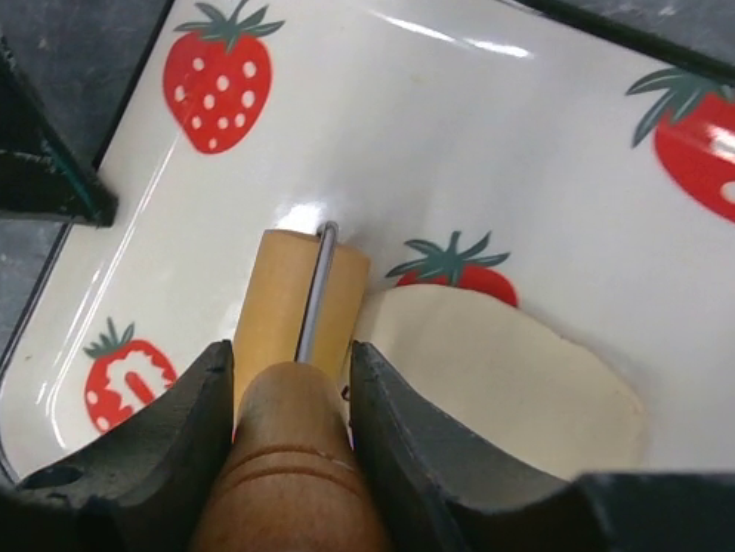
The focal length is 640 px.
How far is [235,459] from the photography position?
103 millimetres

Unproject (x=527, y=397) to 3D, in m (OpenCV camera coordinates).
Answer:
(0.055, 0.043, 0.231)

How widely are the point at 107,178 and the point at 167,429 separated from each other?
200 mm

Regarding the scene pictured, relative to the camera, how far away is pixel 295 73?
255 millimetres

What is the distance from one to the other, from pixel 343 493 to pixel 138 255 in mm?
203

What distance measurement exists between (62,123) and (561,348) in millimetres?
231

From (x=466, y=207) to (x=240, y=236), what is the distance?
0.295 ft

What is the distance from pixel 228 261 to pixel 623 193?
14.9 centimetres

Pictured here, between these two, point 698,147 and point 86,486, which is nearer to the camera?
point 86,486

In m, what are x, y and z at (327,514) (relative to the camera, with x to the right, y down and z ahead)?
(-0.005, 0.031, 0.083)

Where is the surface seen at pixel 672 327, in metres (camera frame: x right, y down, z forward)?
(0.103, 0.018, 0.228)

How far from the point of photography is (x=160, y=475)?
0.248 feet

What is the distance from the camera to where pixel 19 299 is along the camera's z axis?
0.917 feet

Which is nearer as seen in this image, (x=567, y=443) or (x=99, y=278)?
(x=567, y=443)

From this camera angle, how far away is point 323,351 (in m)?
0.218

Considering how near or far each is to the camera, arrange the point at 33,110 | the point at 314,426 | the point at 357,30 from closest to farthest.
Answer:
the point at 314,426 < the point at 33,110 < the point at 357,30

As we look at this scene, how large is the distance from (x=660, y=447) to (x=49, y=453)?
24.4 centimetres

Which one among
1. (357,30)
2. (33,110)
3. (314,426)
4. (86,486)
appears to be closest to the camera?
(86,486)

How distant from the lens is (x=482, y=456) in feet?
0.280

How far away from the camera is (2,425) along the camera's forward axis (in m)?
0.264

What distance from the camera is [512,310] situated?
0.235 metres

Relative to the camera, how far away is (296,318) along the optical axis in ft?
0.697

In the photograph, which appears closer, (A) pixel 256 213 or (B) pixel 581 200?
(B) pixel 581 200
